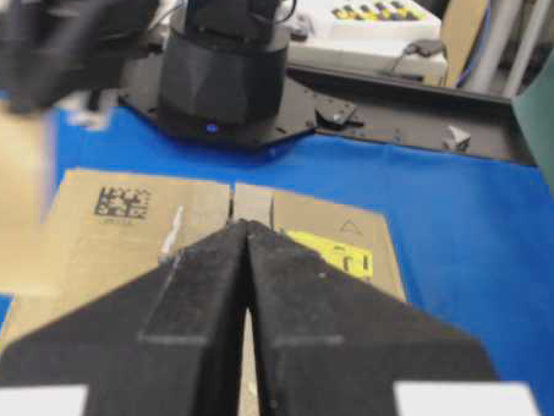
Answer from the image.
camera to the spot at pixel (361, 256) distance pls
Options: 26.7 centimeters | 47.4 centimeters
47.4 centimeters
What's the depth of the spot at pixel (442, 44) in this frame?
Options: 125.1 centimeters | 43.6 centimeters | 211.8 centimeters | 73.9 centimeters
125.1 centimeters
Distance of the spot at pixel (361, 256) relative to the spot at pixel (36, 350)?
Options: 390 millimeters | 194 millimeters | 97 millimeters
390 millimeters
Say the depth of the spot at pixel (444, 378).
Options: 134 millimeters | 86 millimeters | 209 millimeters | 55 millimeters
86 millimeters
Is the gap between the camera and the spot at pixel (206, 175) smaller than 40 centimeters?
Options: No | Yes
No
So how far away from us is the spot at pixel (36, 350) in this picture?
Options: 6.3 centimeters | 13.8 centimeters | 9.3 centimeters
9.3 centimeters
